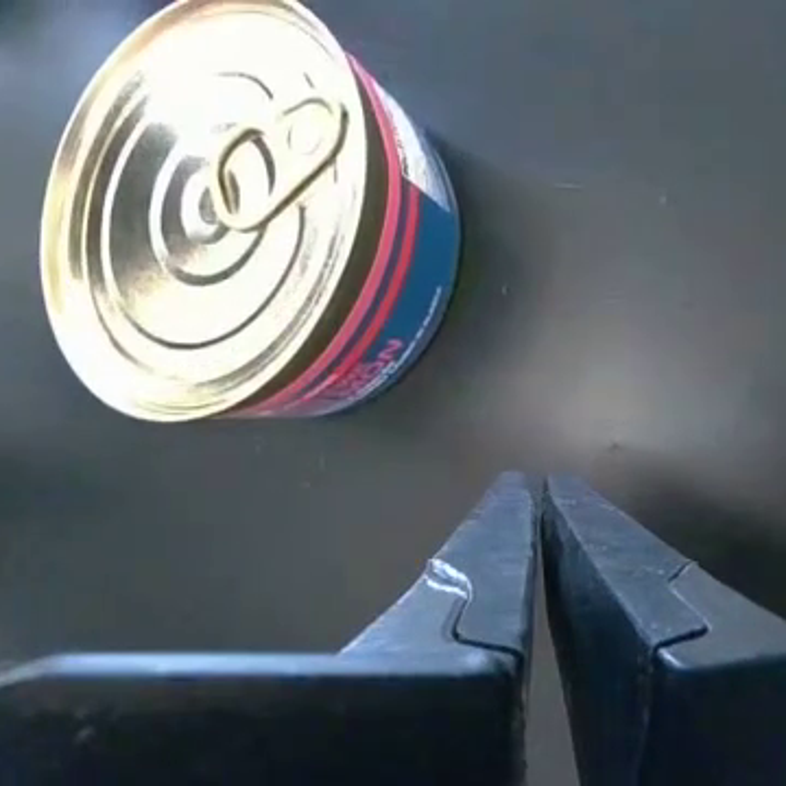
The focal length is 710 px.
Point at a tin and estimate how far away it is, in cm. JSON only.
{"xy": [243, 208], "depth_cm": 13.3}
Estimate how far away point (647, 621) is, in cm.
6.3
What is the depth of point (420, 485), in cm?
16.1
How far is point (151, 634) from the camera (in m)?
0.194
